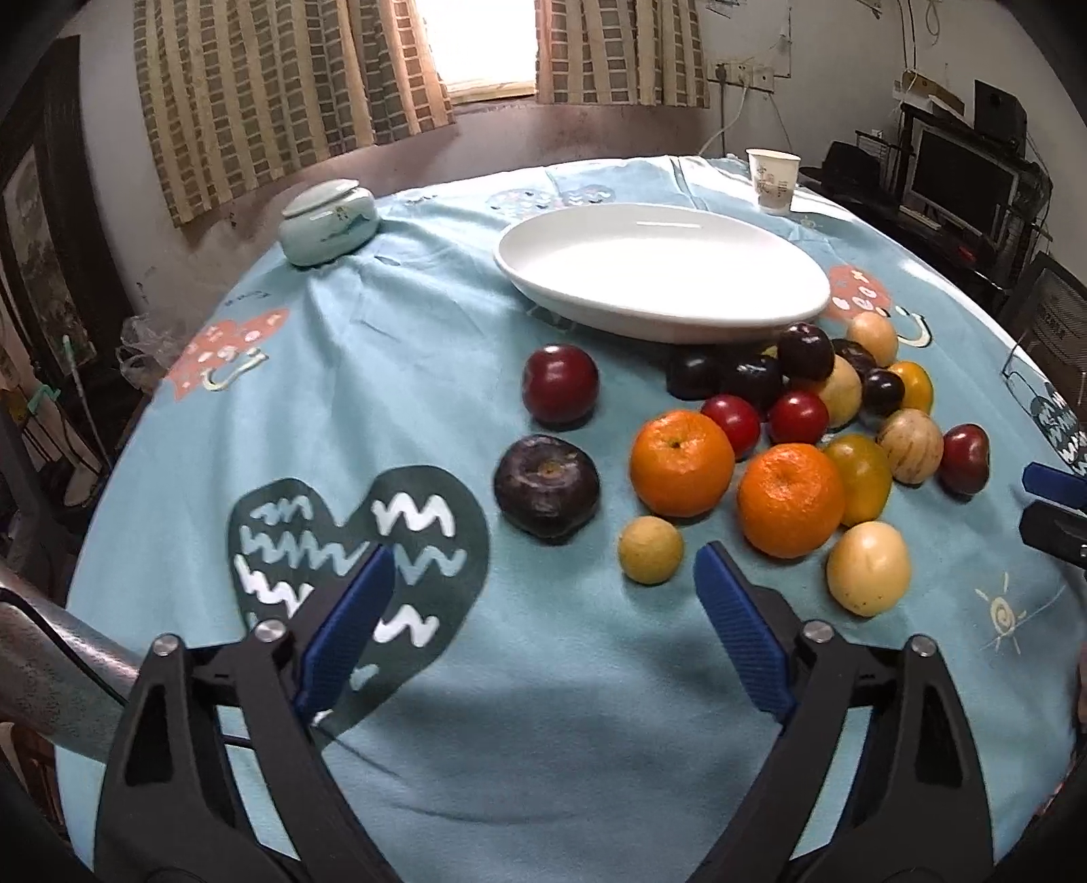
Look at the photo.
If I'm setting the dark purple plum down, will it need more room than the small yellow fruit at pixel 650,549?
Yes
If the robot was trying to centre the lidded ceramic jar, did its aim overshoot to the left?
No
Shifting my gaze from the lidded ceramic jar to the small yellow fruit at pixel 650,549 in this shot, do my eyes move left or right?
Right
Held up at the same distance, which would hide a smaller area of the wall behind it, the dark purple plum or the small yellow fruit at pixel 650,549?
The small yellow fruit
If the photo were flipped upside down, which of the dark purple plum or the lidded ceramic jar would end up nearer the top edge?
The dark purple plum
